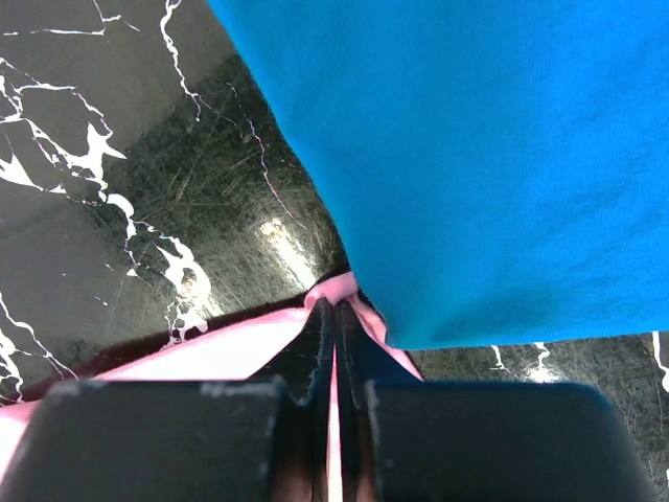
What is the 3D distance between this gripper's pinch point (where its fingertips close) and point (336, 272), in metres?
0.01

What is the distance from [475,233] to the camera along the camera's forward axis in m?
0.10

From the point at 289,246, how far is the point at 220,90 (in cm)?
5.4

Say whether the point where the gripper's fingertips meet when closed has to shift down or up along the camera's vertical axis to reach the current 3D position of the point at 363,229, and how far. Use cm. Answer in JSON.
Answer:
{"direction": "up", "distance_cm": 2.6}

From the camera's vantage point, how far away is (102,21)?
0.12 m

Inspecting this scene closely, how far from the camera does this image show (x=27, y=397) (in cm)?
20.1

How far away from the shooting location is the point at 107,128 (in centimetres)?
13.3

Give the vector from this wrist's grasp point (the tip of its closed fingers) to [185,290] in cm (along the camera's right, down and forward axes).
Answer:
(-5.8, -0.6, 0.9)

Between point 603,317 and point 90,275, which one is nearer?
point 603,317

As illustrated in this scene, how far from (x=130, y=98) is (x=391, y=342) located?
11.3cm

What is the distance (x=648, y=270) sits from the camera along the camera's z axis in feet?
0.30

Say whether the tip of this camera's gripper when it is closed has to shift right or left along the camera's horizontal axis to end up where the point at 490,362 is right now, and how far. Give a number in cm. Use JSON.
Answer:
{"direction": "right", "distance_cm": 6.0}

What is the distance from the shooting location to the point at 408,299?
4.66 inches

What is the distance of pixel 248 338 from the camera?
6.25 inches

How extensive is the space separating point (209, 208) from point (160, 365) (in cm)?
7.5

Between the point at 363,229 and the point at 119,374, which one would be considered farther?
the point at 119,374

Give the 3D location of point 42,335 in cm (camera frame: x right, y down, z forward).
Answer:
(-13.2, 3.5, 18.0)

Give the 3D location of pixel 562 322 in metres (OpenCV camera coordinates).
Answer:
(0.058, 0.017, 0.106)

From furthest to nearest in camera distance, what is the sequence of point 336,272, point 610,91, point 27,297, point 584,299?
point 27,297 > point 336,272 > point 584,299 > point 610,91

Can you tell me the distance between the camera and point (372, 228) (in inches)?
4.29

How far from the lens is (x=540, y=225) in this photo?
0.315 ft

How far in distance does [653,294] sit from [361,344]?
2.74 inches

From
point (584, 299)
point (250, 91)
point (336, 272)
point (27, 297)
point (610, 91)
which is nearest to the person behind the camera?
point (610, 91)

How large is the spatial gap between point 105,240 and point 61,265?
25 millimetres

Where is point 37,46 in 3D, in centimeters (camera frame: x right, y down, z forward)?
(-9.2, -6.4, 12.4)

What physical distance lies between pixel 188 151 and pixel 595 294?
12.4 centimetres

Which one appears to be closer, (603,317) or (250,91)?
(603,317)
